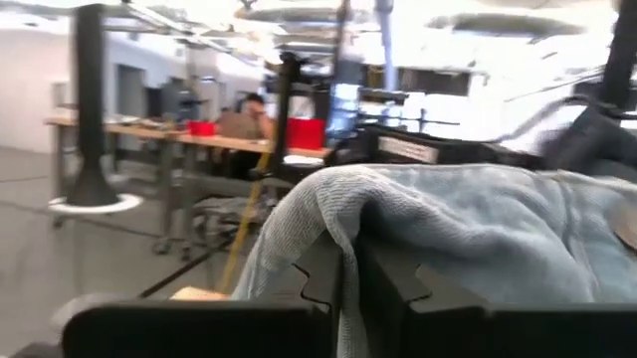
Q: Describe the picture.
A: A light blue garment hangs by the dark gripper jaws in a blurry, bright workshop, with a person sitting at a long wooden table in the background.
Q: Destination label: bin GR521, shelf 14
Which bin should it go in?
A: Bin GR521
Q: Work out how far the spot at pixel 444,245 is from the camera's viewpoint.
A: 9.5 cm
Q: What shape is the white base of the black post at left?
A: The base is round and flat, like a disc.
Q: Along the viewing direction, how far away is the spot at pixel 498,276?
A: 10.0 cm
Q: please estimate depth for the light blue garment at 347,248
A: 8.9 cm
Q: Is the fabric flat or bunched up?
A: The fabric is bunched and draped in folds.
